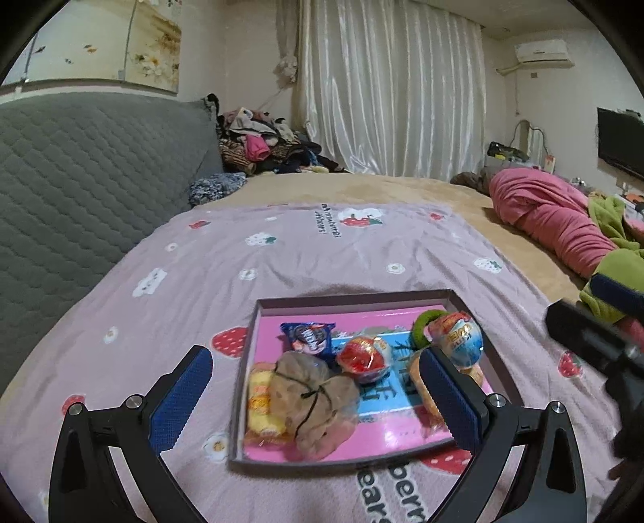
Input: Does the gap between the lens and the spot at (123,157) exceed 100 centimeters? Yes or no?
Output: no
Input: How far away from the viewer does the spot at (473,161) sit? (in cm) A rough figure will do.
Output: 235 centimeters
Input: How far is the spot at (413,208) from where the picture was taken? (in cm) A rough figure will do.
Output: 79 centimeters
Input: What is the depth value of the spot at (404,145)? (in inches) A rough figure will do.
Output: 88 inches
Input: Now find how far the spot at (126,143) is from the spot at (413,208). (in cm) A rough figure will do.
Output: 103 centimeters
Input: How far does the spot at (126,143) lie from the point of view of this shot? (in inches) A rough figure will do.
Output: 22 inches
